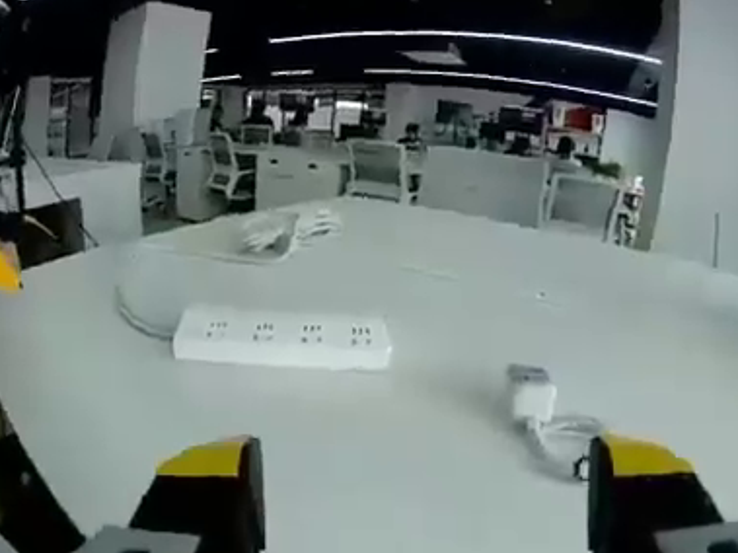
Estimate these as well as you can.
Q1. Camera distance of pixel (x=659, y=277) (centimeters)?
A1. 72.8 centimeters

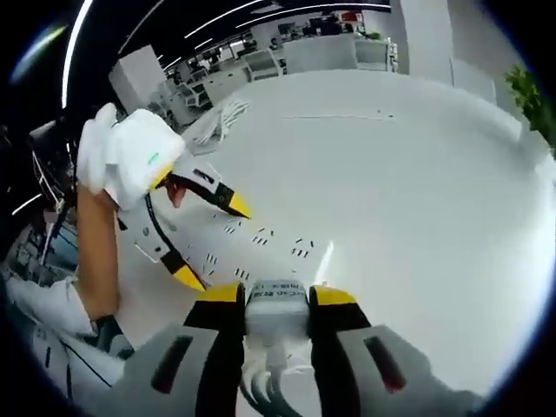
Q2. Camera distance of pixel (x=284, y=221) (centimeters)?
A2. 23.3 centimeters

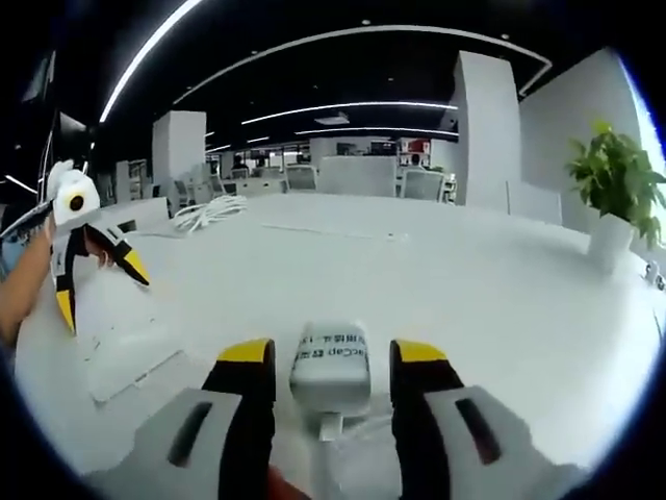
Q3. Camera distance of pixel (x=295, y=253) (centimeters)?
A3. 30.7 centimeters

